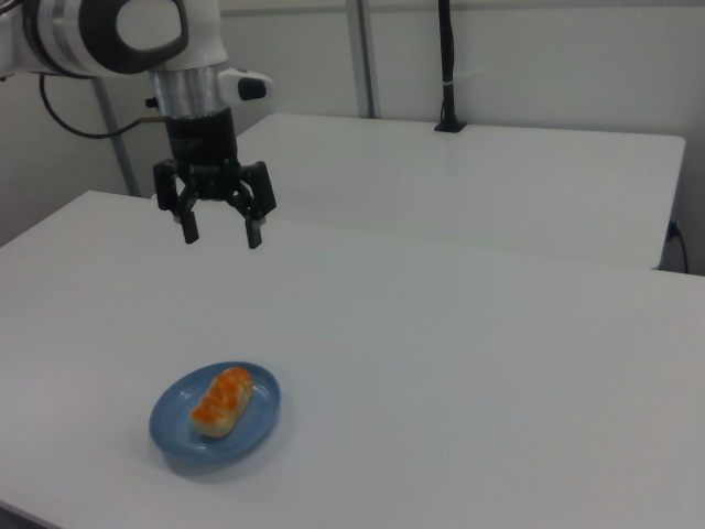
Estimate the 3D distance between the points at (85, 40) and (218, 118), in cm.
17.1
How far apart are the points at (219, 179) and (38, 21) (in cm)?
24.2
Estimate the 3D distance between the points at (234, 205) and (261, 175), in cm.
4.9
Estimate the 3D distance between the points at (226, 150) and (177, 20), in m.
0.154
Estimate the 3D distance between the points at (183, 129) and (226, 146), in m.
0.051
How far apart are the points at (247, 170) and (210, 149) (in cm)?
4.6
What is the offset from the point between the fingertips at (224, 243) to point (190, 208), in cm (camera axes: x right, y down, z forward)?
-4.4, -4.3, 0.4
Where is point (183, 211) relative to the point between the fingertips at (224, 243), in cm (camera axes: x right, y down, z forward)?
-4.8, -3.9, -1.4
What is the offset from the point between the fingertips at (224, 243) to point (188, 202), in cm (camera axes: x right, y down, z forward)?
-3.8, -4.9, -2.3
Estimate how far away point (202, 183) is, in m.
0.795
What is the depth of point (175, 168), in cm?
80.8
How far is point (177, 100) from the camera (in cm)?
71.9
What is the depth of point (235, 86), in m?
0.740
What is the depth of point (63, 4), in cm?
62.3
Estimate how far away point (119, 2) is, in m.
0.612
